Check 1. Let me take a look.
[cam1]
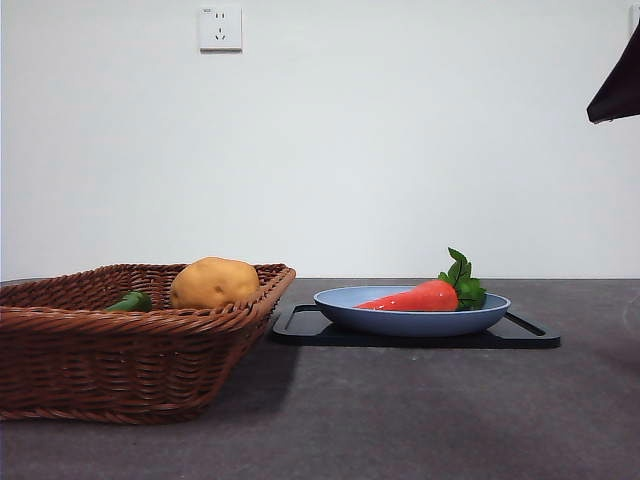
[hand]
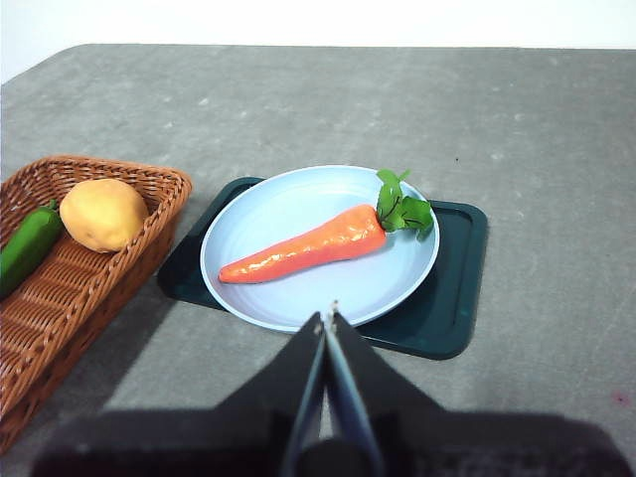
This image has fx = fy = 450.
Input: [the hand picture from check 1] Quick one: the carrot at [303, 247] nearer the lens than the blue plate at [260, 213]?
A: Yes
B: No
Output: A
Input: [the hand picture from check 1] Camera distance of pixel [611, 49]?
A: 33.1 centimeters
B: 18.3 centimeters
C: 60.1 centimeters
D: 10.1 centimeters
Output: C
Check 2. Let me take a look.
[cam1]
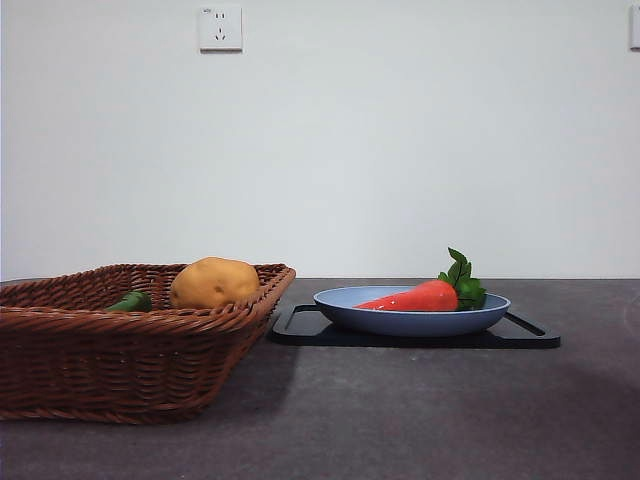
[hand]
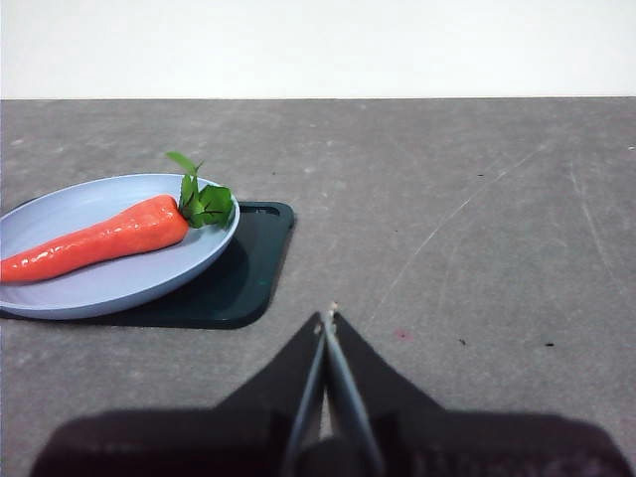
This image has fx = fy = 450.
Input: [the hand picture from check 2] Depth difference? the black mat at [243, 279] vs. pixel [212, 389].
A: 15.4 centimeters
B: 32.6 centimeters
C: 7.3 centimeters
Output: C
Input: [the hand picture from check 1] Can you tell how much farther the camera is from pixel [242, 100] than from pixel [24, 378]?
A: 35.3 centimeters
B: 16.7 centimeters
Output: A
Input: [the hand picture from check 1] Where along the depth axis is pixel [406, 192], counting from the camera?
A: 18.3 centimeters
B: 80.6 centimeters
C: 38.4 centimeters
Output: C
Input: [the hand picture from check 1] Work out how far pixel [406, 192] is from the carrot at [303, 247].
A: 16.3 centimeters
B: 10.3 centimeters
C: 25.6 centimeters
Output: B
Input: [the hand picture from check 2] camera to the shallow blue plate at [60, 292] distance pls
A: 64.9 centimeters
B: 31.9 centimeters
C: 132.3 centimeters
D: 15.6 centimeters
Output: B
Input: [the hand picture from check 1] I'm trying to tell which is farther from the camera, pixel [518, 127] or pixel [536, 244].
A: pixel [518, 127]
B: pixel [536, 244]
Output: A
